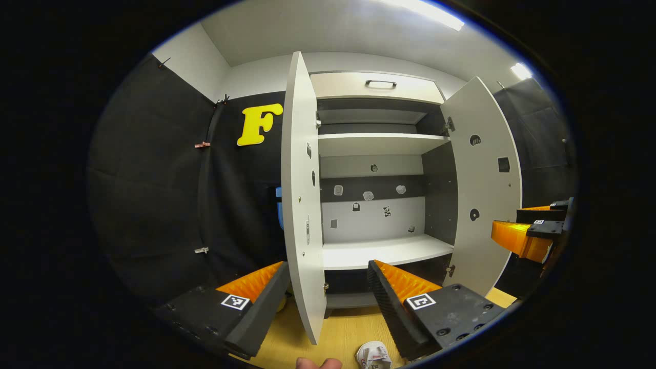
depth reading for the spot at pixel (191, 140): 69.2cm
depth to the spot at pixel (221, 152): 85.9cm
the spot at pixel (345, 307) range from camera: 43.4cm
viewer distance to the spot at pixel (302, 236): 24.7cm
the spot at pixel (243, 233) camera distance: 84.8cm
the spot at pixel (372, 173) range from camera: 72.9cm
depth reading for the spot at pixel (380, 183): 72.5cm
